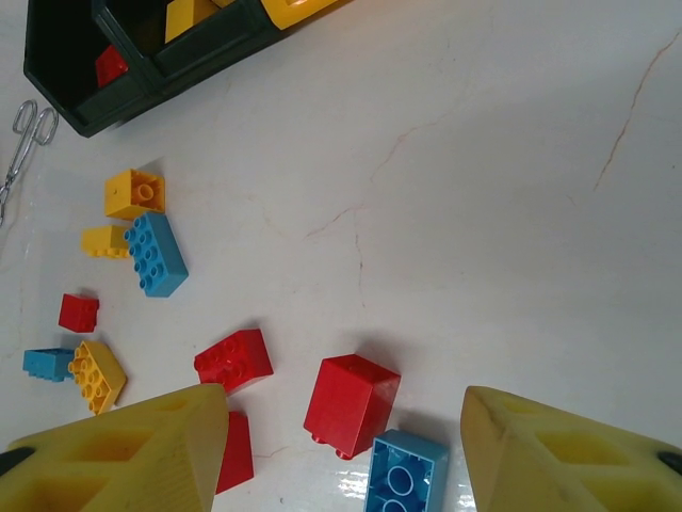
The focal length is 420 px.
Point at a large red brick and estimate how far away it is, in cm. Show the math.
Position in the image: (352, 403)
Endpoints: (312, 394), (388, 418)
Size in the image = √((388 - 312)² + (418 - 394)²) = 80 px
True size ≈ 4.2 cm
Depth = focal length · true size / size in the image = 420 · 4.2 / 80 = 22.1 cm
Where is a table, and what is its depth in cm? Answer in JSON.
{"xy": [480, 213], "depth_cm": 21.0}
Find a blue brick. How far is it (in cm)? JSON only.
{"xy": [405, 478], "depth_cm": 20.0}
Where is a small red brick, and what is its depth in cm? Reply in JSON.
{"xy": [110, 64], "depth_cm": 38.2}
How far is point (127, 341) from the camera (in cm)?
36.4
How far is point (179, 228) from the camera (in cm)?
34.2
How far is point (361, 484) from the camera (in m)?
0.229
